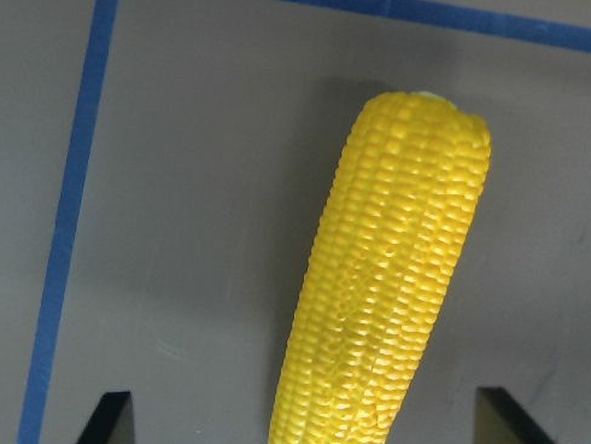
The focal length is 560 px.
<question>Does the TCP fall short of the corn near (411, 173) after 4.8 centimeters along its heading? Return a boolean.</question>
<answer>false</answer>
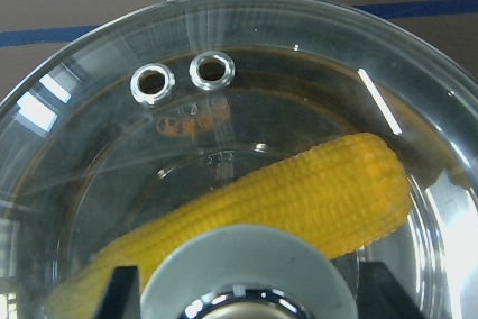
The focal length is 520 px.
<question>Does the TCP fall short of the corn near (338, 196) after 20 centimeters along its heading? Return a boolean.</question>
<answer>false</answer>
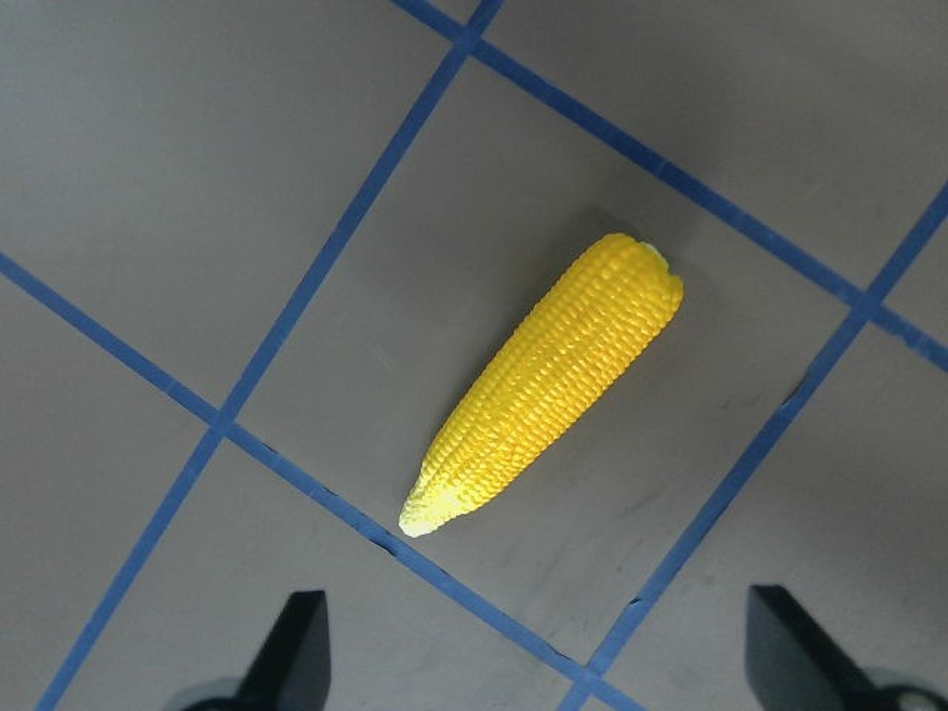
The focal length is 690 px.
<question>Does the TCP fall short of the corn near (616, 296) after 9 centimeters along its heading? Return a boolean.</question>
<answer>true</answer>
